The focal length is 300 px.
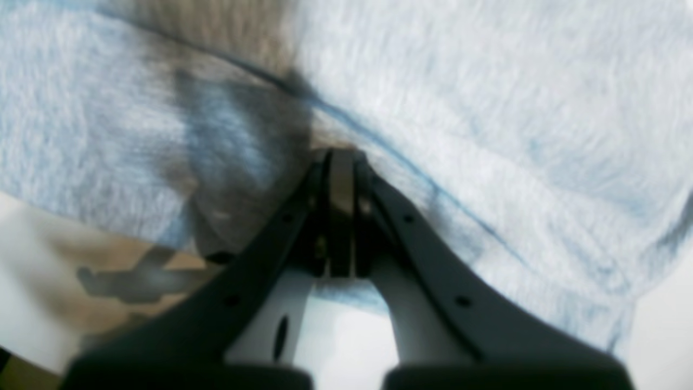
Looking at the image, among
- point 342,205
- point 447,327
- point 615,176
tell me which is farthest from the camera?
point 615,176

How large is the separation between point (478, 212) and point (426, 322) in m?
0.071

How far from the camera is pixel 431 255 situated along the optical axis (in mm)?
70

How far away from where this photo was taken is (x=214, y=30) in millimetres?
96

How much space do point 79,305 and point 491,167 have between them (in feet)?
0.596

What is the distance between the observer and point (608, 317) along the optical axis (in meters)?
0.159

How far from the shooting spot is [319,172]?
0.315 feet

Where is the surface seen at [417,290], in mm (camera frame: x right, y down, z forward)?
(16, 21, 65)

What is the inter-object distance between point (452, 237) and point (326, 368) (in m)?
0.095

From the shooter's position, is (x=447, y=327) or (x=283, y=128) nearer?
(x=447, y=327)

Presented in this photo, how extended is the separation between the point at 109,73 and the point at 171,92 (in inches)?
0.80

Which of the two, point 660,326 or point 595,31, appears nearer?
point 595,31

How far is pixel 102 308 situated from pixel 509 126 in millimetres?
184

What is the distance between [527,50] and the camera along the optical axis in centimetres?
10.5

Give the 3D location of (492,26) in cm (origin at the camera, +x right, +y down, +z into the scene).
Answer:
(5.0, -5.8, 10.1)

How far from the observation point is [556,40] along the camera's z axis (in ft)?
0.347

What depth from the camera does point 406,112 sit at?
0.107 meters

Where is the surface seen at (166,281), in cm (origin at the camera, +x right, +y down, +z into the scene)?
(-7.5, 3.6, 12.3)

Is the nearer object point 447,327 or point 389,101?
point 447,327

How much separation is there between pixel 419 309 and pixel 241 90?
85 millimetres

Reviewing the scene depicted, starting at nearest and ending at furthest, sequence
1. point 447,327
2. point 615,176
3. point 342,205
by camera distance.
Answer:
point 447,327 → point 342,205 → point 615,176

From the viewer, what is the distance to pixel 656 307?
0.538ft

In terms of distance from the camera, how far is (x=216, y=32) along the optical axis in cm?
9.7
